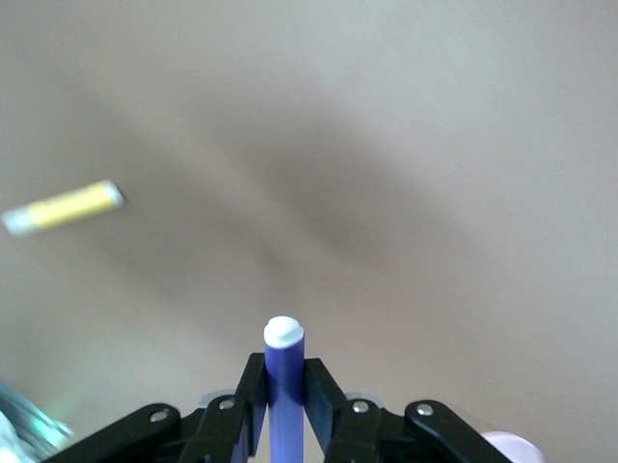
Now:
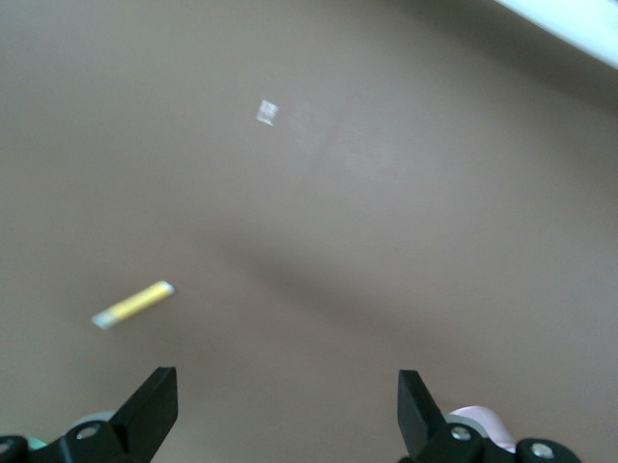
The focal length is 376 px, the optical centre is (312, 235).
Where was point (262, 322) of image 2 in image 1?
[247, 274]
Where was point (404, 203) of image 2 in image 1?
[524, 138]
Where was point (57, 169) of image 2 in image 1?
out of view
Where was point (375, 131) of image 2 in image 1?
out of view
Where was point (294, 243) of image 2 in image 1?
[320, 168]
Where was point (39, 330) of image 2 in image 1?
out of view
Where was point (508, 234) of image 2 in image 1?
out of view
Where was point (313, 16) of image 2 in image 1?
out of view
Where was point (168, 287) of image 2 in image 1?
[113, 196]
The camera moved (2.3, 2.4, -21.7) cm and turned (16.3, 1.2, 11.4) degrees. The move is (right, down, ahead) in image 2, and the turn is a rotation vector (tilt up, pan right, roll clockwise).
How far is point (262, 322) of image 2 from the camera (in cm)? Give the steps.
In image 1: (247, 274)
Lens distortion: small
Corrected for the turn = (247, 274) rotated by (-16.3, -1.2, -11.4) degrees = (254, 403)
Shift in y = 403 − 322 = 81 px
Pixels from centre = 403 − 235 = 168 px
Depth = (focal length × move down − pixels from centre × move ahead) / shift = (376 × 2.4 − 168 × (-21.7)) / 81 = (902.4 − (-3645.6)) / 81 = 4548 / 81 = 56.1 cm
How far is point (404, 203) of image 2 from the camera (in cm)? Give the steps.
In image 1: (524, 138)
Lens distortion: small
Corrected for the turn = (524, 138) rotated by (-16.3, -1.2, -11.4) degrees = (493, 210)
Shift in x = 493 − 404 = 89 px
Pixels from centre = 493 − 312 = 181 px
Depth = (focal length × move right − pixels from centre × move ahead) / shift = (376 × 2.3 − 181 × (-21.7)) / 89 = (864.8 − (-3927.7)) / 89 = 4792.5 / 89 = 53.8 cm
